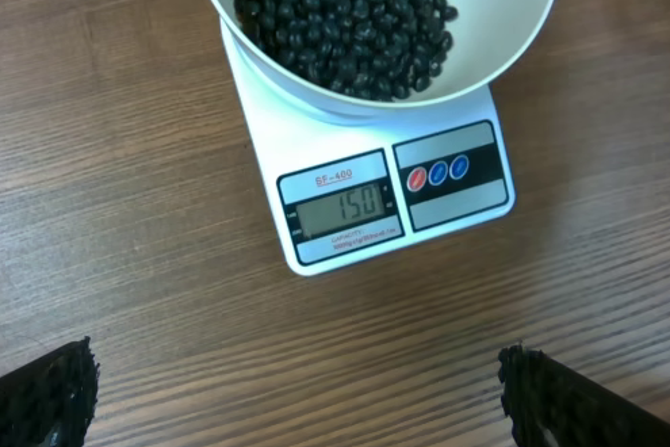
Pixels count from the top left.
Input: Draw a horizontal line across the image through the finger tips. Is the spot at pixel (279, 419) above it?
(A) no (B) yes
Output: (A) no
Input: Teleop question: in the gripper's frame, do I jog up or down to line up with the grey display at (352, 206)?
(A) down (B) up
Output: (A) down
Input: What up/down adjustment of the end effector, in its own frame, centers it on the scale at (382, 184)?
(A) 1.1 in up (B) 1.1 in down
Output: (B) 1.1 in down
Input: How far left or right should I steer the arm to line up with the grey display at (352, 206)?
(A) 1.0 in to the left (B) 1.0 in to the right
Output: (B) 1.0 in to the right
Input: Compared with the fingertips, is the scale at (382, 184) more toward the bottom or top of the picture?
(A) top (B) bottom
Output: (A) top
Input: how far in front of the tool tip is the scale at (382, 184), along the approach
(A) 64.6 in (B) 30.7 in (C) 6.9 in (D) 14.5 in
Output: (C) 6.9 in
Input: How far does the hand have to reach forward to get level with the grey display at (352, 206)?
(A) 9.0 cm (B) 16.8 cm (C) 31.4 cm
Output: (B) 16.8 cm
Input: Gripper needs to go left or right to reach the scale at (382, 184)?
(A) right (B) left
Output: (A) right
